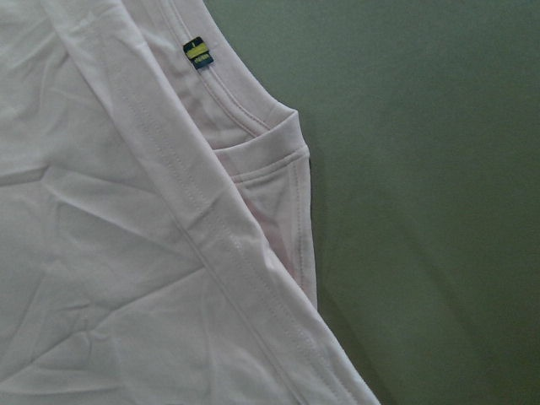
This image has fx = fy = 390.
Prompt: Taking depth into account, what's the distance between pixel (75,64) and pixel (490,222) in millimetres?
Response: The 3D distance between pixel (75,64) and pixel (490,222) comes to 241 mm.

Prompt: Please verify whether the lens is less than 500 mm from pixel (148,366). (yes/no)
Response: Yes

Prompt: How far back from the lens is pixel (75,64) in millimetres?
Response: Relative to the camera, pixel (75,64) sits at a depth of 221 mm.

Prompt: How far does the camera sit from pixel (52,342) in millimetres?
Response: Seen from the camera, pixel (52,342) lies at a depth of 219 mm.

